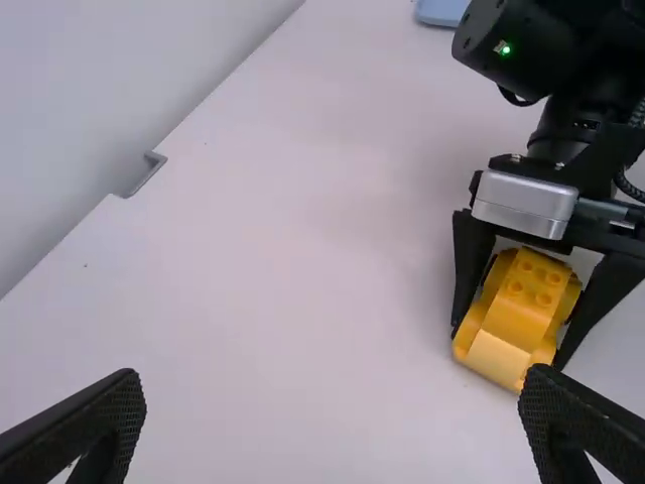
<question>Is the fingertip distance to the yellow block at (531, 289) shorter than 0.4 metres? Write 1 for yes and 0 for no.</question>
<answer>1</answer>
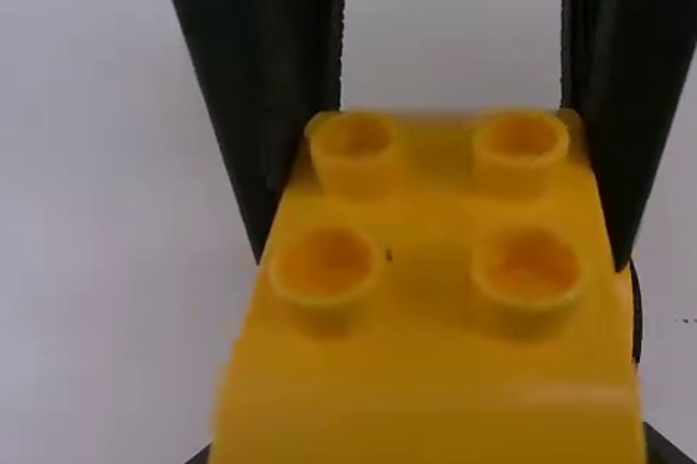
<question>Is the fingertip distance to the yellow block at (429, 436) shorter than 0.1 metres? Write 1 for yes and 0 for no.</question>
<answer>1</answer>
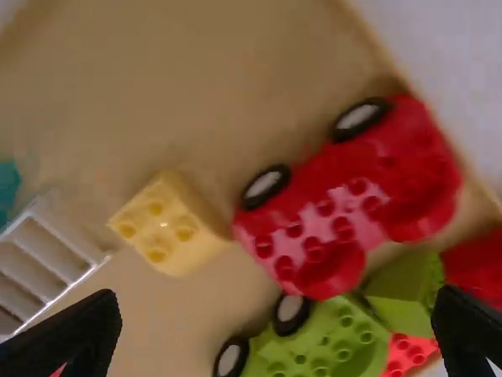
<question>Is the fingertip distance to the red car at (383, 183) shorter than 0.041 metres? Write 1 for yes and 0 for no.</question>
<answer>0</answer>
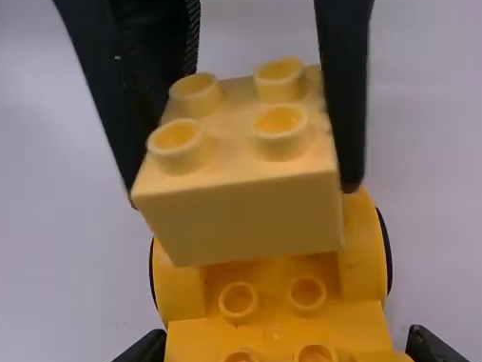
<question>Is the fingertip distance to the block at (238, 183) shorter than 0.069 metres? Write 1 for yes and 0 for no.</question>
<answer>1</answer>
